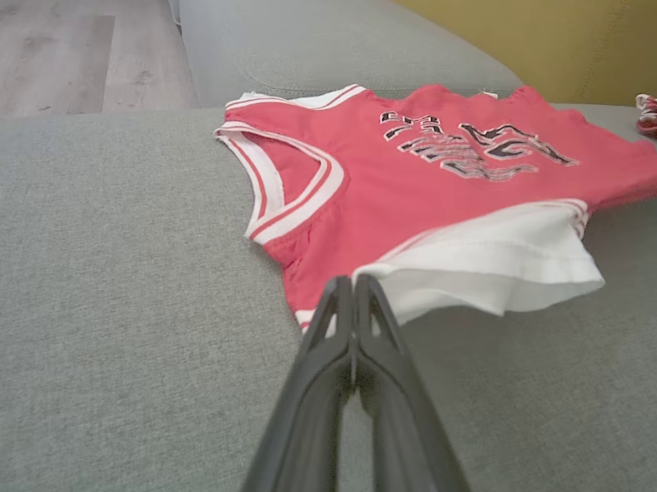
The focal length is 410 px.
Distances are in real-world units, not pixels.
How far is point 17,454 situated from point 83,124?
12.09 inches

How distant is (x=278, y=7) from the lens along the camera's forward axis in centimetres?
84.0

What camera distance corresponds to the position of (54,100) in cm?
124.1

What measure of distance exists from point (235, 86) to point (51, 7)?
2.006 meters

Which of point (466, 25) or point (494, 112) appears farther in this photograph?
point (466, 25)

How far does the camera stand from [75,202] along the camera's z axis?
0.903 feet

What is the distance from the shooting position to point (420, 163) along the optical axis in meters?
0.316

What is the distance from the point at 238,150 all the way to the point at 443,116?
0.676 ft

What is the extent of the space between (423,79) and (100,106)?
1011 millimetres

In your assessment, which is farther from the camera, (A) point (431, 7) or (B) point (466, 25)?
(A) point (431, 7)

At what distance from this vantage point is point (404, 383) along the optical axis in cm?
7.1

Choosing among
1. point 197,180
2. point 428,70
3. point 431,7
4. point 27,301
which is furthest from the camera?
point 431,7

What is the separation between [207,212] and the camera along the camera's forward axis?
273mm

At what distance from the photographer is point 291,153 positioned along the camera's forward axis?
32.7cm

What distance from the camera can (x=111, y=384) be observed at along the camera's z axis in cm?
18.3

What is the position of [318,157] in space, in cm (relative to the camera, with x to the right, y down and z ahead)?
(-0.8, -6.8, 31.7)

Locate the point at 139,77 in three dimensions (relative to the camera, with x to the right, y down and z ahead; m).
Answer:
(-0.652, -0.586, 1.445)

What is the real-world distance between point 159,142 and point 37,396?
0.229 meters

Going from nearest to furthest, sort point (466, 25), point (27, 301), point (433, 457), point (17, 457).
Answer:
point (433, 457)
point (17, 457)
point (27, 301)
point (466, 25)

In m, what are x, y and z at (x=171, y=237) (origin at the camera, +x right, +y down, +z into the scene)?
(-0.096, -0.005, 0.254)

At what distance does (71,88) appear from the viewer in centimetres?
131.5

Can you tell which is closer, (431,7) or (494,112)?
(494,112)

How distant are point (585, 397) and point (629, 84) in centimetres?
77.2
